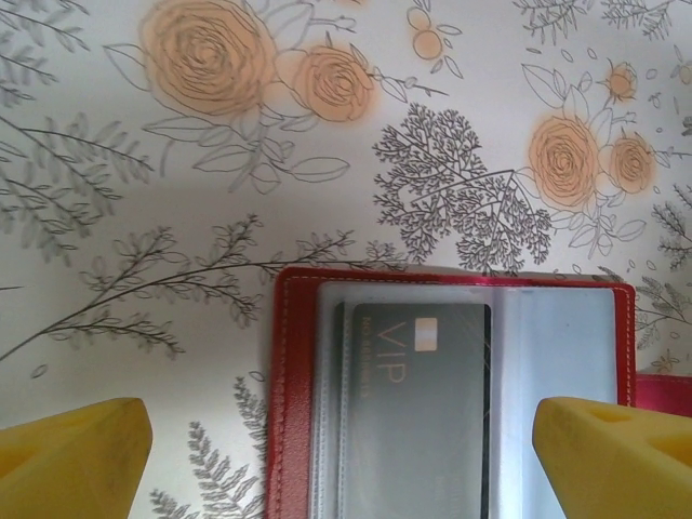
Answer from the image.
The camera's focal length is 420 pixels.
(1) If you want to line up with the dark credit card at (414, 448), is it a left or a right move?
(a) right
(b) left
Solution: (a) right
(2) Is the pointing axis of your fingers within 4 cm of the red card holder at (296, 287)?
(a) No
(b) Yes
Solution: (b) Yes
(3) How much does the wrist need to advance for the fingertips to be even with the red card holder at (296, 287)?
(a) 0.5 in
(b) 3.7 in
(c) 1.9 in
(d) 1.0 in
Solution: (c) 1.9 in
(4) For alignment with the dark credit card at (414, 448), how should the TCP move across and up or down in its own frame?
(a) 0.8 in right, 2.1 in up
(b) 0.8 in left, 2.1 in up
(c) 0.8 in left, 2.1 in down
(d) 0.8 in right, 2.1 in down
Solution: (d) 0.8 in right, 2.1 in down
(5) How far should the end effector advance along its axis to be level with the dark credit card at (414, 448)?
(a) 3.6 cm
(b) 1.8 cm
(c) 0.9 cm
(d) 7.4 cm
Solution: (a) 3.6 cm
